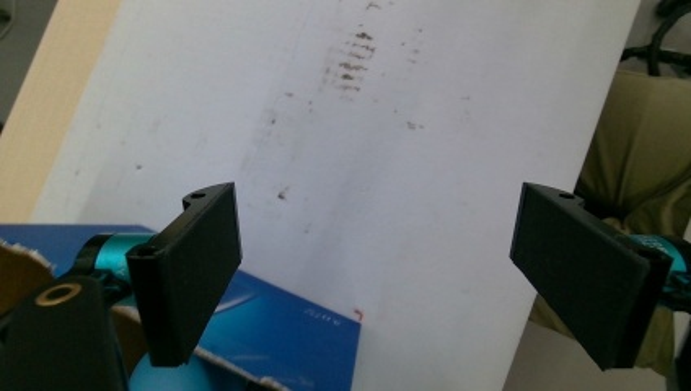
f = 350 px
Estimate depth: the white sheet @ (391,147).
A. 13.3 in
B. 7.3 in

A. 13.3 in

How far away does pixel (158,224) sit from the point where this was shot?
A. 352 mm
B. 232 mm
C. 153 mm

A. 352 mm

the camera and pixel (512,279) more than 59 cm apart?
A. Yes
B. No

B. No

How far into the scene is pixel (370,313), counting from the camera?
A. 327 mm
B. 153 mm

A. 327 mm

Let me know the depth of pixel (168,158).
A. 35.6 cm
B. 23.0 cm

A. 35.6 cm

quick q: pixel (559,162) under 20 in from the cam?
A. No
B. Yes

B. Yes

